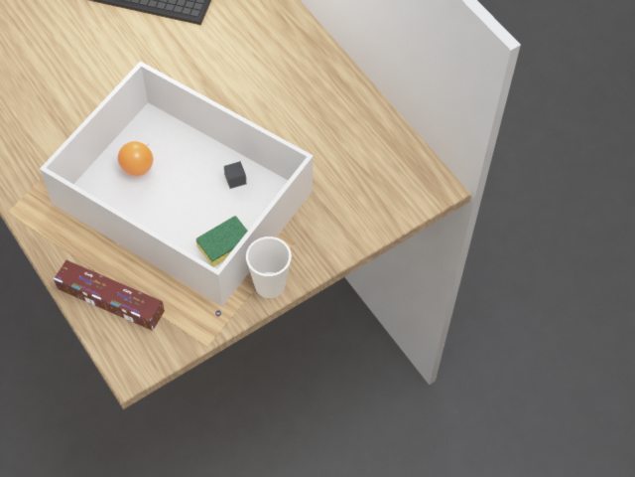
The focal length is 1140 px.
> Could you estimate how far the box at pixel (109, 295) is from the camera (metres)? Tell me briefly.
Estimated at 2.04 m.
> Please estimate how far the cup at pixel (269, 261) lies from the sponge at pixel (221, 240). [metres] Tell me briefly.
Roughly 0.10 m.
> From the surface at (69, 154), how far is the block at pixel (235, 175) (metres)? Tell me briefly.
Roughly 0.31 m.
